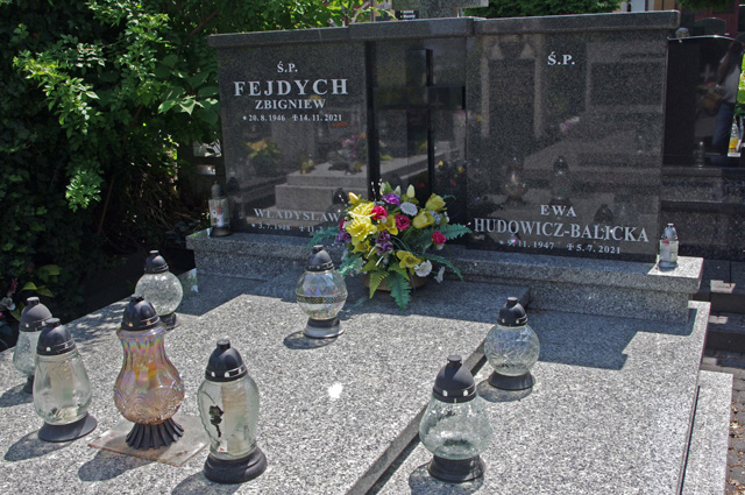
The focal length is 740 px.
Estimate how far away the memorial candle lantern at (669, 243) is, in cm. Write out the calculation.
Endpoints: (670, 222), (667, 270)
Real size ≈ 17.5 cm
Apparent size = √((670 - 667)² + (270 - 222)²) = 48 px
Distance from the camera = focal length × real size / apparent size = 740 × 17.5 / 48 = 269.8 cm
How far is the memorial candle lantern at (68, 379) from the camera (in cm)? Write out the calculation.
Endpoints: (51, 318), (69, 441)
Real size ≈ 31.5 cm
Apparent size = √((69 - 51)² + (441 - 318)²) = 124 px
Distance from the camera = focal length × real size / apparent size = 740 × 31.5 / 124 = 188.0 cm
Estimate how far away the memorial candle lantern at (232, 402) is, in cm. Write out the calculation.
Endpoints: (223, 338), (237, 484)
Real size ≈ 32.8 cm
Apparent size = √((237 - 223)² + (484 - 338)²) = 147 px
Distance from the camera = focal length × real size / apparent size = 740 × 32.8 / 147 = 165.1 cm
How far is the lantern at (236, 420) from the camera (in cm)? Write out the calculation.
Endpoints: (223, 338), (236, 484)
Real size ≈ 32.8 cm
Apparent size = √((236 - 223)² + (484 - 338)²) = 147 px
Distance from the camera = focal length × real size / apparent size = 740 × 32.8 / 147 = 165.1 cm
